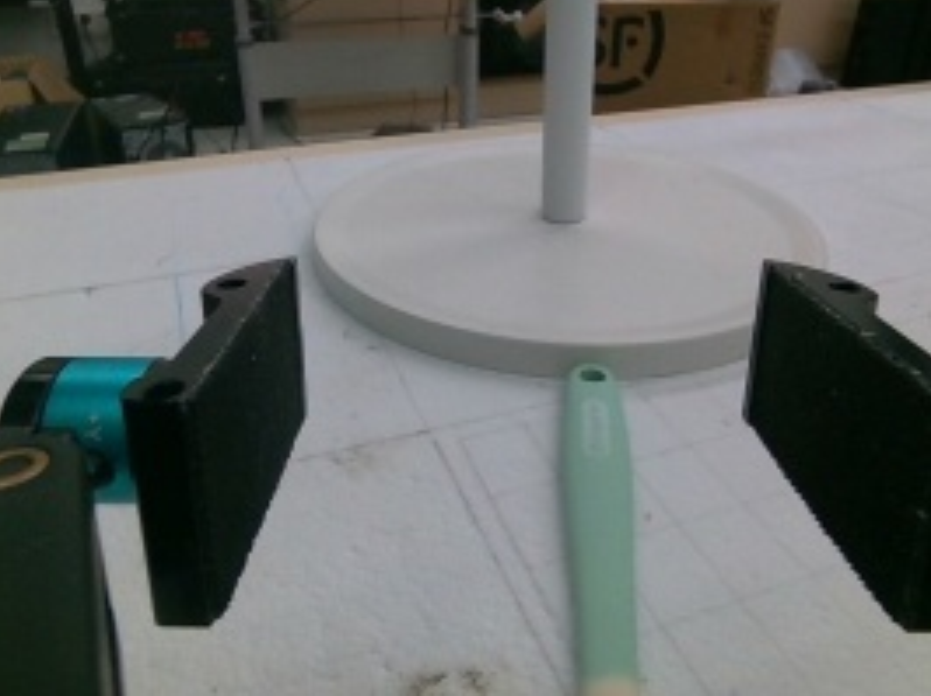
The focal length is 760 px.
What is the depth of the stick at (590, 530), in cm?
17.4
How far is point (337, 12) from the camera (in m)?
2.498
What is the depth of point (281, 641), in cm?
15.5
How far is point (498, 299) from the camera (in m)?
0.262
